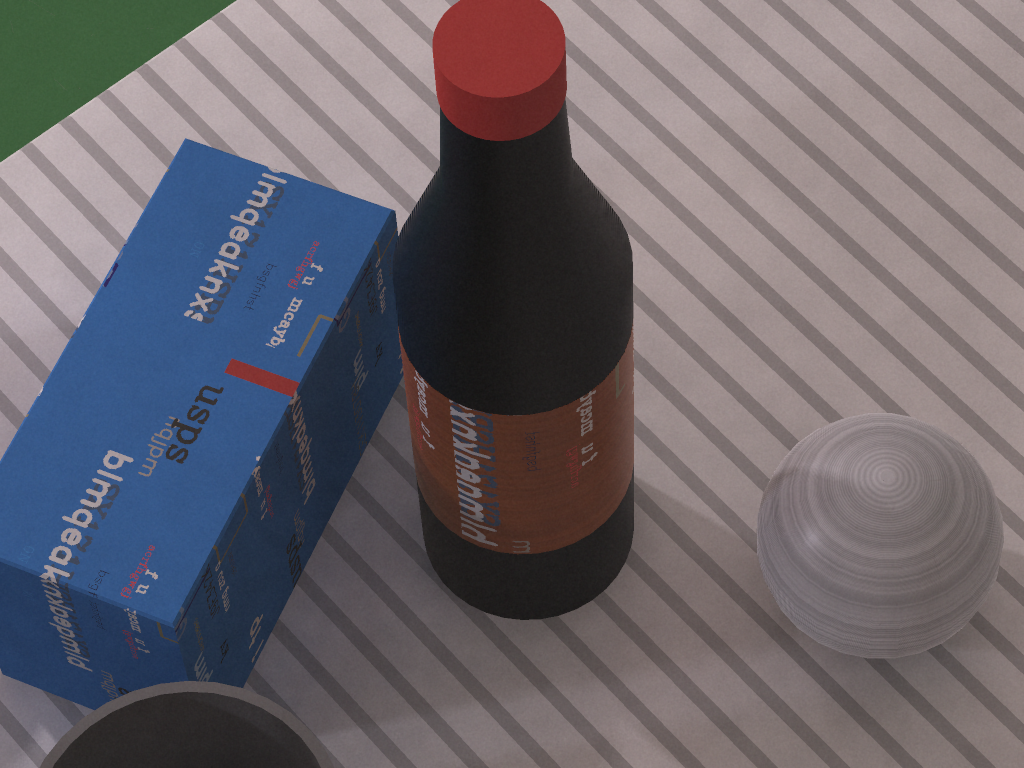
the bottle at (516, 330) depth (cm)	81.1
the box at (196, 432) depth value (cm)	87.9
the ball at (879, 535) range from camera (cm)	87.7
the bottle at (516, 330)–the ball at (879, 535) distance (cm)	12.7
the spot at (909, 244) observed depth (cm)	99.6
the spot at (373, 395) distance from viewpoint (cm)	95.5
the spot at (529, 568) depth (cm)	91.1
